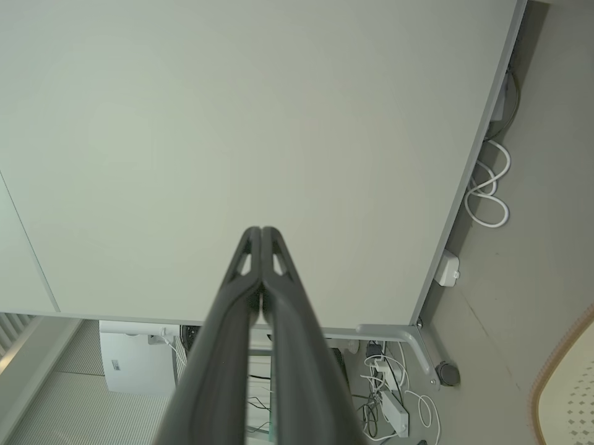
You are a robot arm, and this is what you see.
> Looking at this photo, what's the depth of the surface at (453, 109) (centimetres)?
67.0
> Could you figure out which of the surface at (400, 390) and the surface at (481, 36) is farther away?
surface at (400, 390)
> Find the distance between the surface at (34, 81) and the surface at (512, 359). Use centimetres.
119.4
